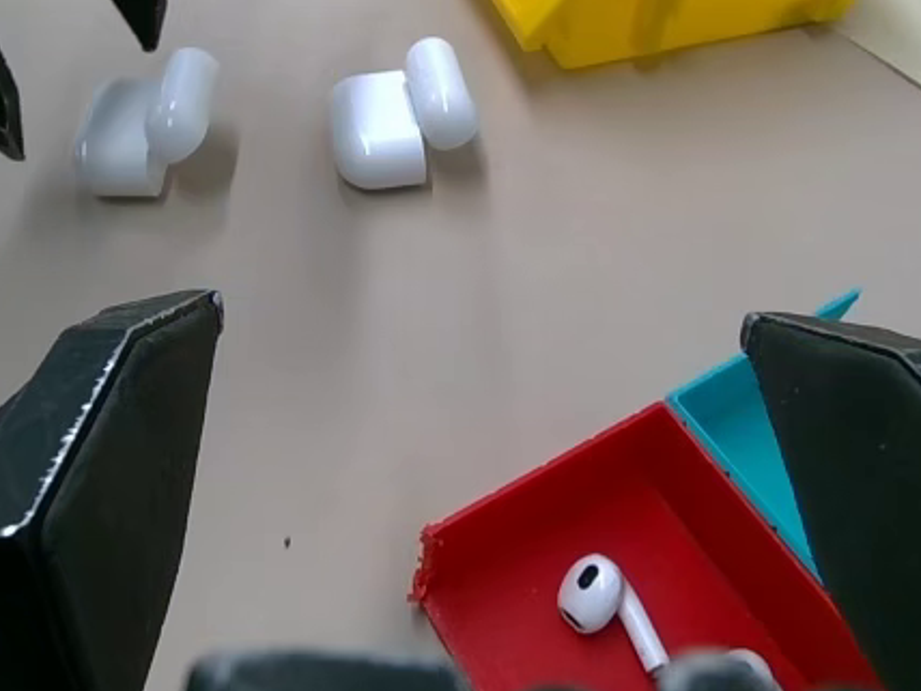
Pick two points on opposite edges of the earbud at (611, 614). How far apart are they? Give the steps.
True span ≈ 2.9 cm
Edge pixels: (568, 570), (663, 666)
Span in the image = √((663 − 568)² + (666 − 570)²) = 135 px
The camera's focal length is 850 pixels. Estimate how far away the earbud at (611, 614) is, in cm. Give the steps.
Distance = focal length × true span ÷ span in the image = 850 × 2.9 ÷ 135 = 18.3 cm
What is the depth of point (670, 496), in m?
0.214
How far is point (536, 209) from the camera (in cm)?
28.9
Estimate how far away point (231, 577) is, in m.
0.207
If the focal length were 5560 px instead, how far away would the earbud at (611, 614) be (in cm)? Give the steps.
Distance = focal length × true span ÷ span in the image = 5560 × 2.9 ÷ 135 = 119.4 cm
